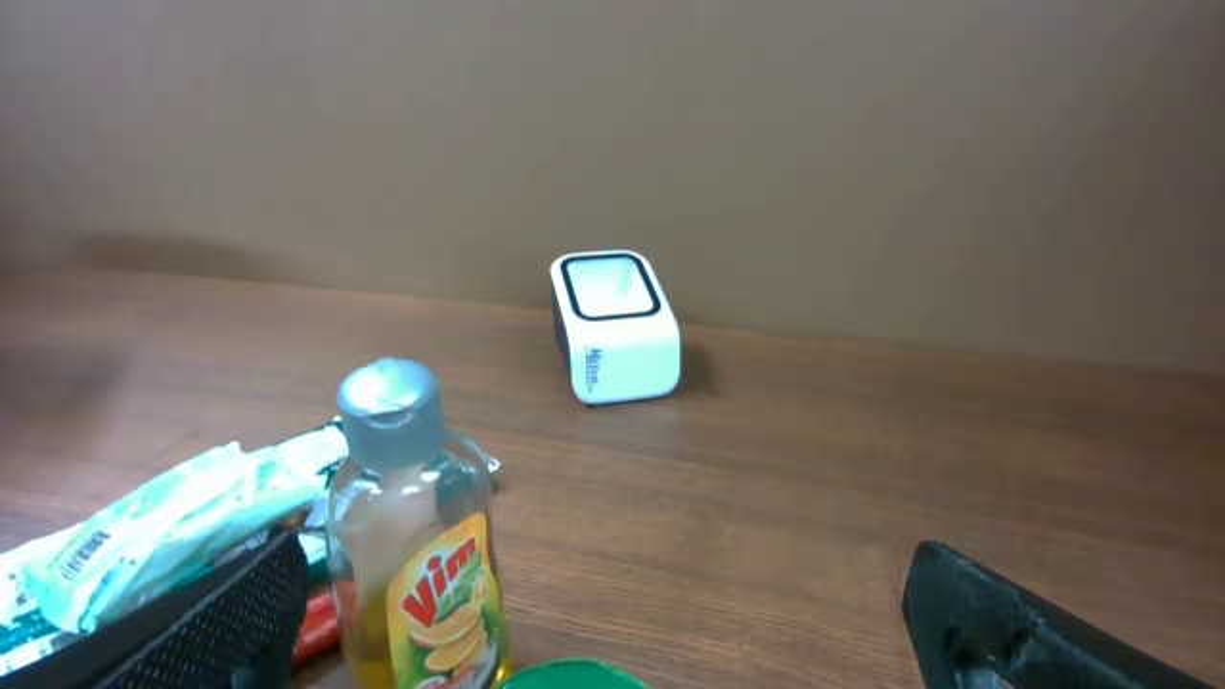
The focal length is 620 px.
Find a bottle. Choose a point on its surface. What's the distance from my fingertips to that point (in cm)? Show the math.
Where the fingertips would meet: at (605, 570), depth ~ 9.5 cm
Bottle: at (410, 546), depth ~ 20.1 cm
Ahead = object depth - fingertip depth = 20.1 - 9.5 = 10.6 cm
Right of the fingertips ~ -6.3 cm
Down from the fingertips ~ 3.1 cm
Distance = sqrt(ahead**2 + right**2 + down**2) = sqrt(10.6**2 + (-6.3)**2 + 3.1**2) = 12.7 cm
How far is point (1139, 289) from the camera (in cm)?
52.6
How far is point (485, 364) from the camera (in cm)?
56.1
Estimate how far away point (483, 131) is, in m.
0.602
